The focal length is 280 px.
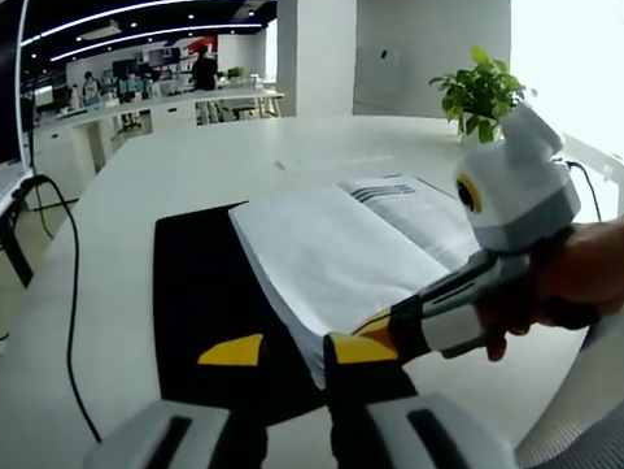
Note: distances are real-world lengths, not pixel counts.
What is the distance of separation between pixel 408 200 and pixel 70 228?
0.570 metres

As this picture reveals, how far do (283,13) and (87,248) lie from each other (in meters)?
3.279

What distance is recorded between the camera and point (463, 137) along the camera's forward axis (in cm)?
83.1

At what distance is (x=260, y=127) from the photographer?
0.902 metres

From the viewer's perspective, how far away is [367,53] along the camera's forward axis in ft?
10.017

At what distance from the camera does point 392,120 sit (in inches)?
46.98

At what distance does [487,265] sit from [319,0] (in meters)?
3.167

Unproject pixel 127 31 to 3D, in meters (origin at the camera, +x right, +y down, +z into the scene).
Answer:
(-4.183, -4.571, 3.865)

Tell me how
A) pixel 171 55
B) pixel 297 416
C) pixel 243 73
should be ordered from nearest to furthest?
1. pixel 297 416
2. pixel 171 55
3. pixel 243 73

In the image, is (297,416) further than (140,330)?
No

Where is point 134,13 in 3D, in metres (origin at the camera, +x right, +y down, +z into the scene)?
(-3.634, -4.506, 3.319)

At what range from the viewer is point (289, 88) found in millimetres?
2708

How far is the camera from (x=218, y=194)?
1.460 feet

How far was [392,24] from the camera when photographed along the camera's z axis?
8.674 ft

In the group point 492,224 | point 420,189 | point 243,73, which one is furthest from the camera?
point 243,73

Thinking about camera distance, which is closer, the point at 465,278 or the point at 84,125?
the point at 465,278

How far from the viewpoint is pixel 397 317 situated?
0.153 m

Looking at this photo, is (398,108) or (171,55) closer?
(398,108)

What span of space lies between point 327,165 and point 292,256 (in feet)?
1.059

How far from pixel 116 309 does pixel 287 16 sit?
323.3cm

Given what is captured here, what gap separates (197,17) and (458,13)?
5.757 m

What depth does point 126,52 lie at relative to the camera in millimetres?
4141

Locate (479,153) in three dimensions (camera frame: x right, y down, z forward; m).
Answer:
(0.095, -0.043, 0.128)
